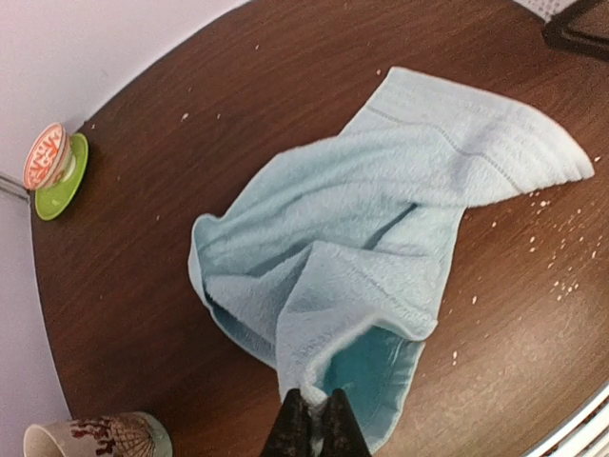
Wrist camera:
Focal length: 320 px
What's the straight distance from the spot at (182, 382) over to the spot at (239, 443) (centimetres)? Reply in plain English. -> Best guess: 8.6 cm.
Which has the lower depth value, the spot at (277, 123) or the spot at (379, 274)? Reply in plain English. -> The spot at (379, 274) is closer to the camera.
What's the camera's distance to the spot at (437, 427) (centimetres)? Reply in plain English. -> Approximately 23.1 cm.
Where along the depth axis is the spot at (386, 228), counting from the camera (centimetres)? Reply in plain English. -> That's 26.6 cm.
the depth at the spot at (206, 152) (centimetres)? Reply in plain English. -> It's about 35.6 cm away.
